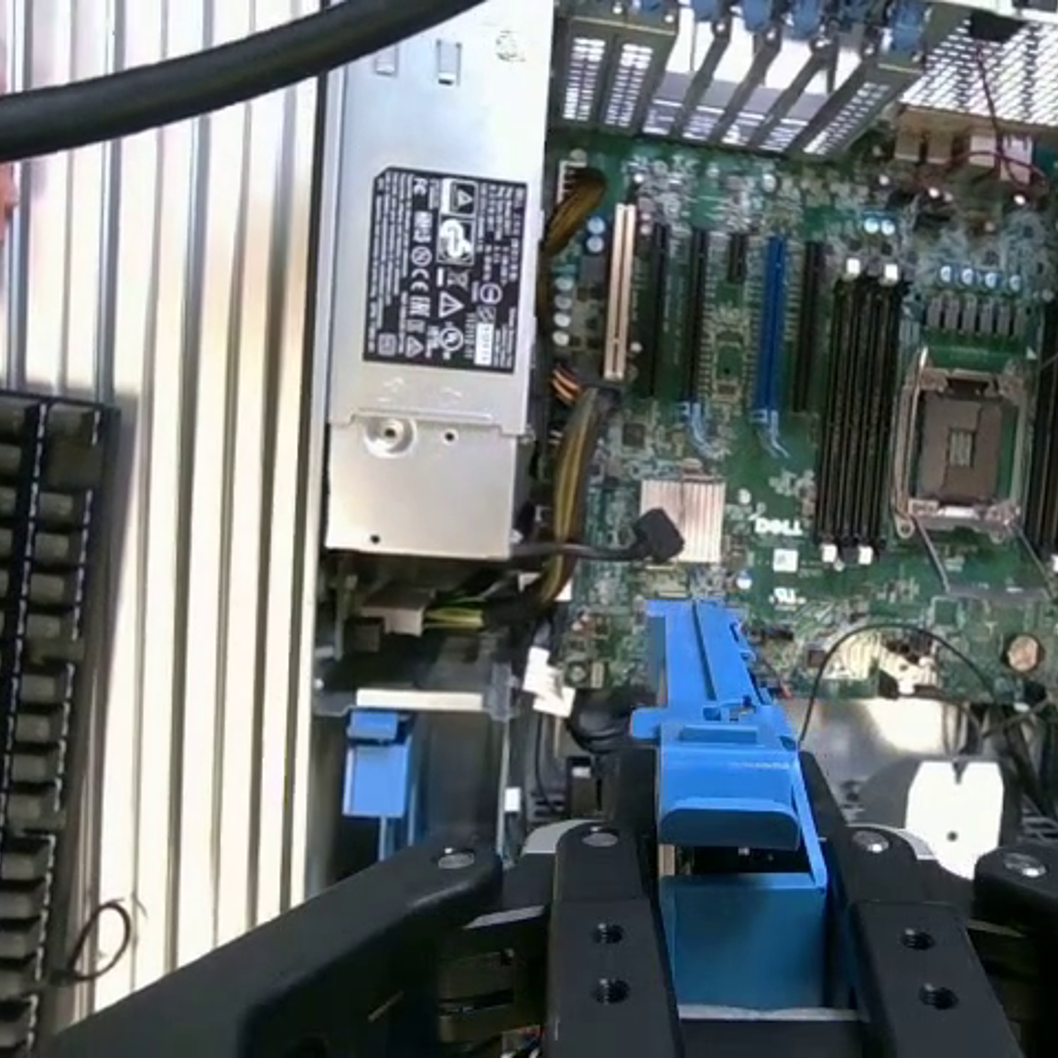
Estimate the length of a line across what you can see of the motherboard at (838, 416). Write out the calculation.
Physical size ≈ 25.6 cm
Opposite edges: (838, 162), (838, 633)
Size in the image = 633 − 162 = 471 px
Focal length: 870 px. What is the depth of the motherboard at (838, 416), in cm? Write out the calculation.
Distance = focal length × physical size ÷ size in the image = 870 × 25.6 ÷ 471 = 47.3 cm
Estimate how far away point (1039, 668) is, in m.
0.51
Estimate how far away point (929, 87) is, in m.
0.40
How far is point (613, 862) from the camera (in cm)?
10.1
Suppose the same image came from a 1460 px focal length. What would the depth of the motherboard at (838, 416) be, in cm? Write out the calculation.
Distance = focal length × physical size ÷ size in the image = 1460 × 25.6 ÷ 471 = 79.4 cm
